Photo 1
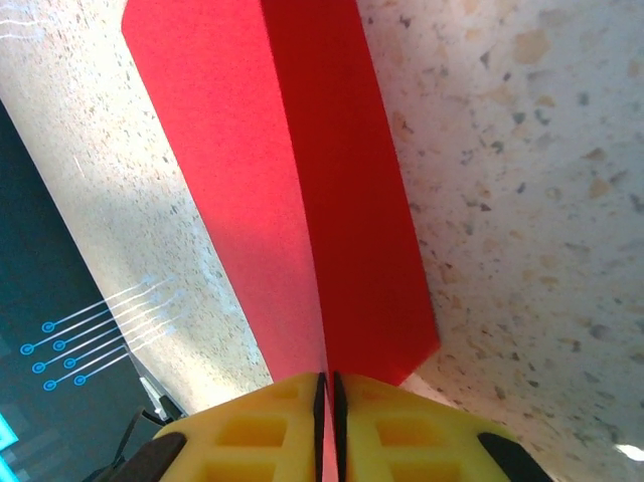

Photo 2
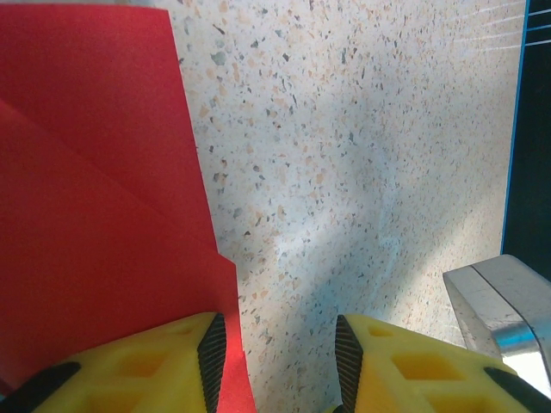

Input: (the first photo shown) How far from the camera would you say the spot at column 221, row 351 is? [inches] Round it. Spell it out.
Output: nine inches
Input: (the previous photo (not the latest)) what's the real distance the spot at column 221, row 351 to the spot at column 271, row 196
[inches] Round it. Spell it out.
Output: six inches
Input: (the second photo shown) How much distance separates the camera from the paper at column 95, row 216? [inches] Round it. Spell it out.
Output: three inches
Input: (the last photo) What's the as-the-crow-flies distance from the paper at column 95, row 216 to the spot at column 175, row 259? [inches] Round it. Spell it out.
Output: one inch
